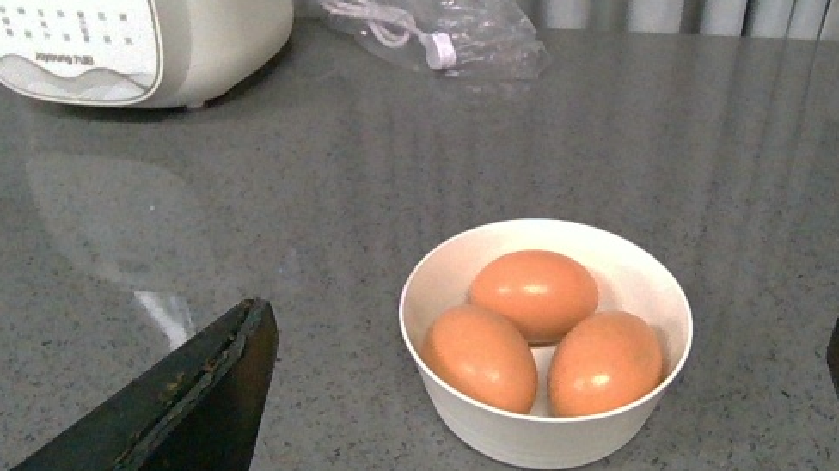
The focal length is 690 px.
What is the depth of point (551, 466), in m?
0.261
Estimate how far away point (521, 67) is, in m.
0.605
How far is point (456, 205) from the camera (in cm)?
42.5
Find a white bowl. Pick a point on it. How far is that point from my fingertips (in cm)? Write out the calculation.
Where the fingertips would meet: pixel (539, 325), depth ≈ 10.0 cm
White bowl: pixel (635, 282), depth ≈ 31.1 cm
Forward = object depth - fingertip depth = 31.1 - 10.0 = 21.1 cm
Right of the fingertips ≈ 6.0 cm
Down from the fingertips ≈ 2.8 cm
Straight-line distance = sqrt(forward^2 + right^2 + down^2) = sqrt(21.1^2 + 6.0^2 + 2.8^2) = 22.1 cm
